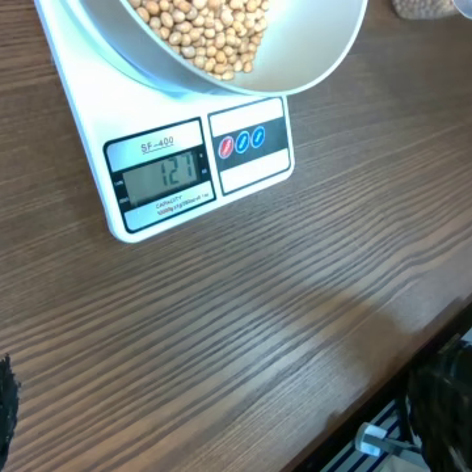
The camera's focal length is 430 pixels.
Fingertips to the display @ (154, 178): how far? Answer in inches. 7.0
How would the gripper need to translate, in its own coordinates, for its tips to touch the scale @ (189, 150)? Answer in inches. Count right and up and forward as positive. -0.8, 0.1, 7.6
